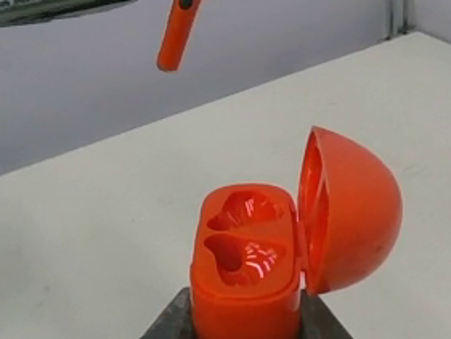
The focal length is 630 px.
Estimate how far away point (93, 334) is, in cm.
47.9
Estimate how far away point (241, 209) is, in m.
0.14
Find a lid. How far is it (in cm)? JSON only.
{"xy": [347, 200], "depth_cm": 10.7}
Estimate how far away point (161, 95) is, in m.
0.82
